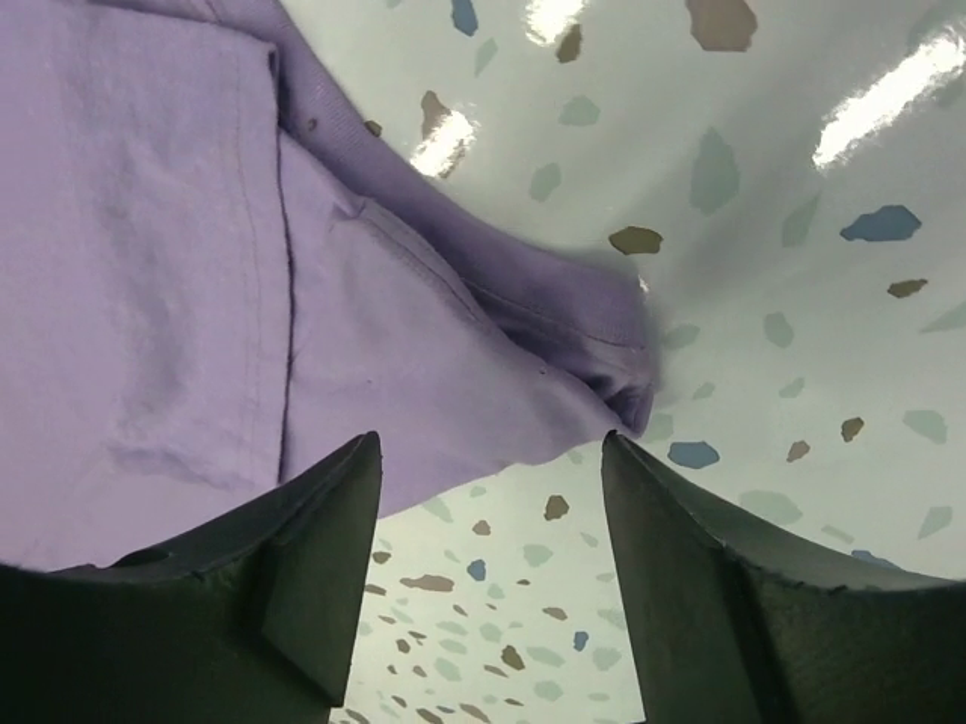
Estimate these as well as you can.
What's the sideways correction so the jaws line up with the fabric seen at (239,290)?
Answer: Left by 8.9 cm
After going 4 cm forward, am I still short of the fabric?
Answer: Yes
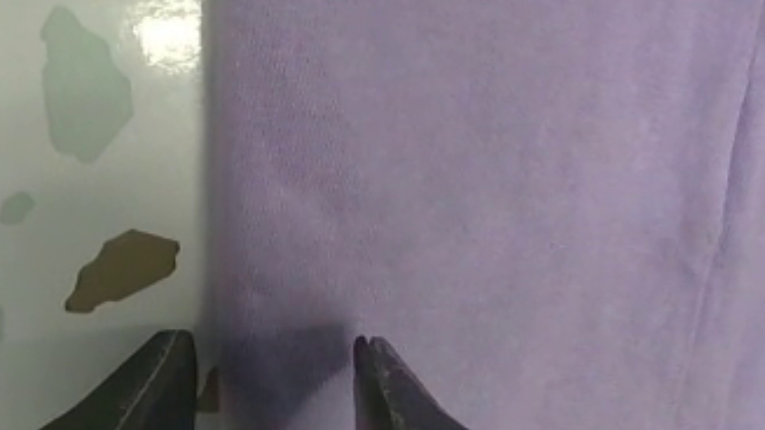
What's the sideways correction so the jaws line up with the fabric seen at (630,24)?
Answer: Right by 6.4 cm
After going 2.5 cm forward, am I still short of the fabric?
Answer: Yes
